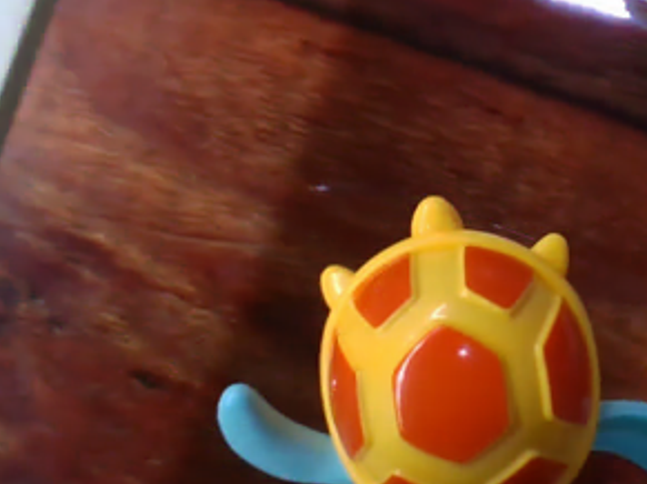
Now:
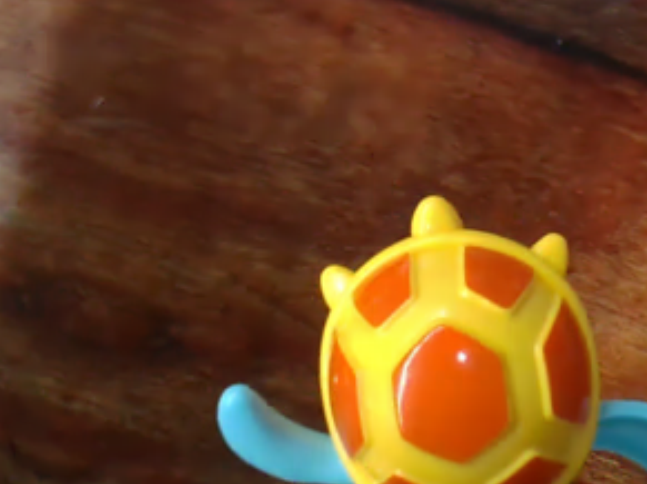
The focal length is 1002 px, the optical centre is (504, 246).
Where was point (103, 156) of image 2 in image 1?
[335, 208]
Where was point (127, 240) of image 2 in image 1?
hidden
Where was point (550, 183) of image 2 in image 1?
out of view
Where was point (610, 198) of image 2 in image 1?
out of view
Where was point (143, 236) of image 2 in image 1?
hidden
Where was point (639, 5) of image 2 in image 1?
out of view
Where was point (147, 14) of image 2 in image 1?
[373, 106]
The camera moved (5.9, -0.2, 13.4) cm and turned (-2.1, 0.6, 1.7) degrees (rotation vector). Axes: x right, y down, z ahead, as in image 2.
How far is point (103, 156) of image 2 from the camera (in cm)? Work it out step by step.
Same point in image 1: (335, 208)
Lens distortion: small
Without the rotation = (335, 208) rotated by (2.1, -0.6, -1.7) degrees = (322, 176)
Parallax in x = 322 − 103 = 219 px
Pixels from centre = 322 − 504 = -182 px
Depth = (focal length × move right − pixels from centre × move ahead) / parallax = (1002 × 5.9 − (-182) × 13.4) / 219 = (5911.8 − (-2438.8)) / 219 = 8350.6 / 219 = 38.1 cm
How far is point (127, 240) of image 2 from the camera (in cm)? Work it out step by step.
Same point in image 1: hidden, so can't triangulate
Estimated depth ≈ 38.5 cm
